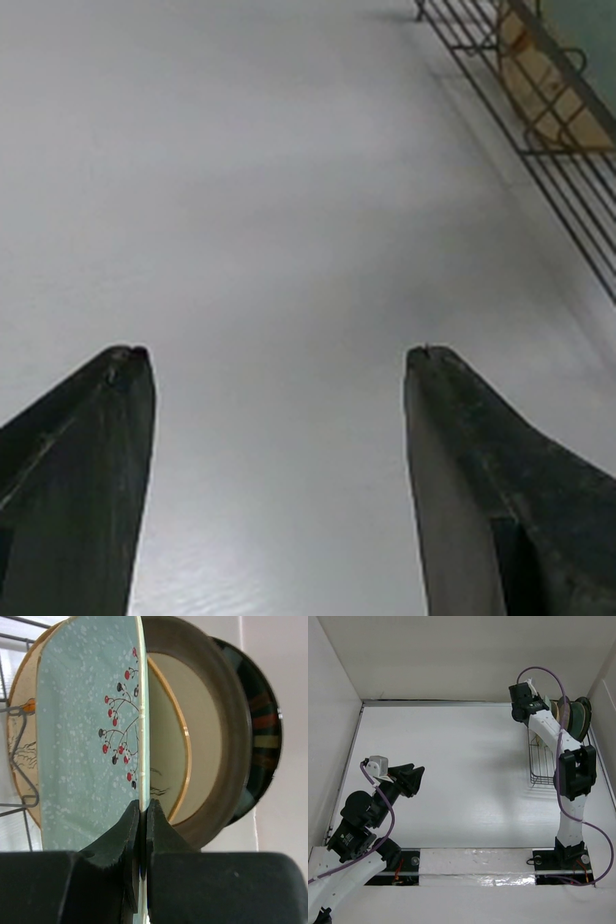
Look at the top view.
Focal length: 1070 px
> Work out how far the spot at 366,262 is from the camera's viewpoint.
62.1 centimetres.
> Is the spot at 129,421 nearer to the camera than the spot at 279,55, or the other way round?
The spot at 129,421.
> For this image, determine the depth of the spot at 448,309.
61.9 centimetres.
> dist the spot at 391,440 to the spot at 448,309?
10.6 centimetres.
